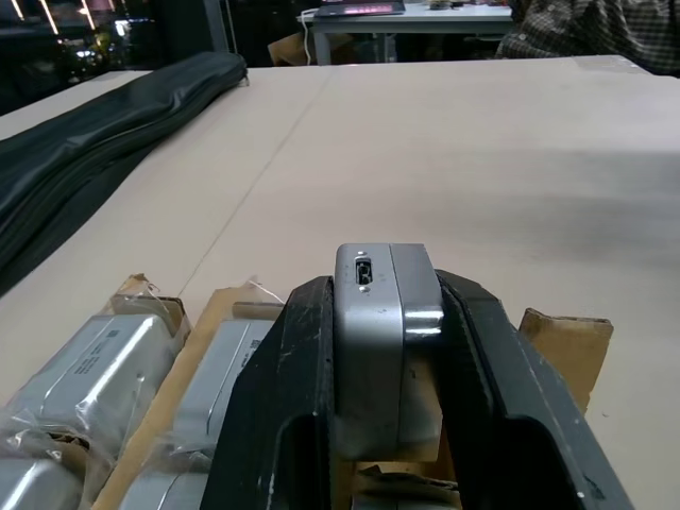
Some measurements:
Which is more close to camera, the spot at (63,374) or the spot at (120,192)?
spot at (63,374)
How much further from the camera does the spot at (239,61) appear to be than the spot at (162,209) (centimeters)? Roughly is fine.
24
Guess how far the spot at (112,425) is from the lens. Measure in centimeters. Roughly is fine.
11
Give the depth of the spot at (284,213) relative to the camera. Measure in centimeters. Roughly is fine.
28
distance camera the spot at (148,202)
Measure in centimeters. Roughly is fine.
30
